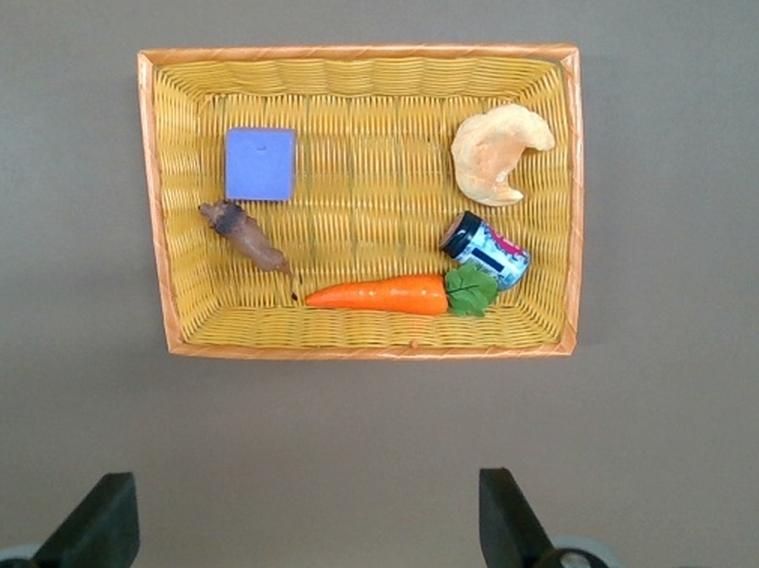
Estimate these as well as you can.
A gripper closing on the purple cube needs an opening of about 61 millimetres.
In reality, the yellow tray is 394 millimetres wide.
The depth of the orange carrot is 576 millimetres.
